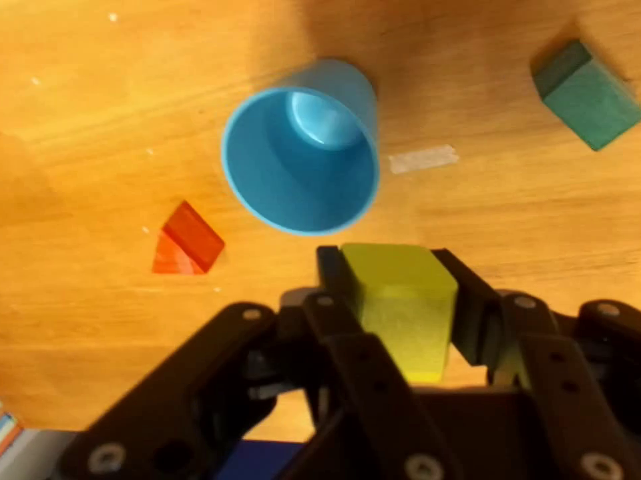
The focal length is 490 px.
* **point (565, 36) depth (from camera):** 255 mm.
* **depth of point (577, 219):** 308 mm.
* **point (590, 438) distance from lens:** 77 mm.
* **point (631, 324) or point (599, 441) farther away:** Point (631, 324).
